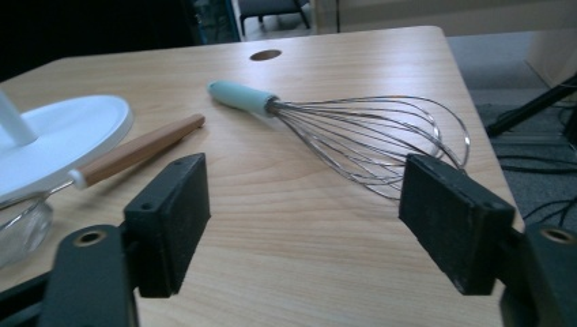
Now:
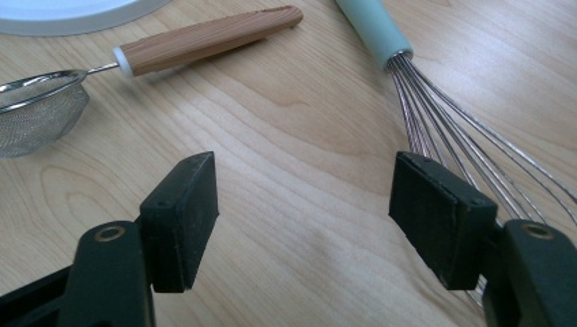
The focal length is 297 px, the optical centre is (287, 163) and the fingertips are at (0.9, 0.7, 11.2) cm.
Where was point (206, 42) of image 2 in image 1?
[138, 146]
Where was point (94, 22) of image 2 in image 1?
[54, 178]
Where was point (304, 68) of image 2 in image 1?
[216, 142]
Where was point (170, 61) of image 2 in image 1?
[115, 166]
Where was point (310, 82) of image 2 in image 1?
[223, 146]
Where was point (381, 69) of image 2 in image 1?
[265, 115]
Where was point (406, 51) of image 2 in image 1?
[272, 97]
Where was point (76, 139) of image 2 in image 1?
[45, 251]
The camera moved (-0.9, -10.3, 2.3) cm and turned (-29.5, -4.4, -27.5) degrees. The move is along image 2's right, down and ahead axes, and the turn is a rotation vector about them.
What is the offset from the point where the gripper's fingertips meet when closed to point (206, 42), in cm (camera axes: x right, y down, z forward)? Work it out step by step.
Match in image 1: (138, 146)
Lens distortion: small
Without the rotation = (138, 146) rotated by (29.5, 4.4, 27.5) degrees = (203, -102)
Shift in y = -102 − 42 = -144 px
Pixels from centre = -102 − 163 = -265 px
Depth = (focal length × move down − pixels from centre × move ahead) ÷ shift = (297 × (-10.3) − (-265) × 2.3) ÷ (-144) = (-3059.1 − (-609.5)) ÷ (-144) = -2449.6 ÷ (-144) = 17.0 cm
Right of the camera = (x − centre x) × depth ÷ focal length = (206 − 287) × 17.0 ÷ 297 = -4.6 cm
Down from the camera = (y − centre y) × depth ÷ focal length = (42 − 163) × 17.0 ÷ 297 = -6.9 cm
From the fingertips = (right, down, depth) − fingertips = (-4.6, -6.9, 17.0) − (0.9, 0.7, 11.2) = (-5.5, -7.6, 5.8) cm
Between the fingers? no
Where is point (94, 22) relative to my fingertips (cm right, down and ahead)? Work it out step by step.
Match in image 1: (54, 178)
Lens distortion: small
Without the rotation = (54, 178) rotated by (29.5, 4.4, 27.5) degrees = (104, -106)
Shift in y = -106 − 22 = -128 px
Pixels from centre = -106 − 163 = -269 px
Depth = (focal length × move down − pixels from centre × move ahead) ÷ shift = (297 × (-10.3) − (-269) × 2.3) ÷ (-128) = (-3059.1 − (-618.7)) ÷ (-128) = -2440.4 ÷ (-128) = 19.1 cm
Right of the camera ≈ -12.6 cm
Down from the camera ≈ -9.2 cm
From the fingertips = (right, down, depth) − fingertips = (-12.6, -9.2, 19.1) − (0.9, 0.7, 11.2) = (-13.5, -9.9, 7.9) cm
Between the fingers? no
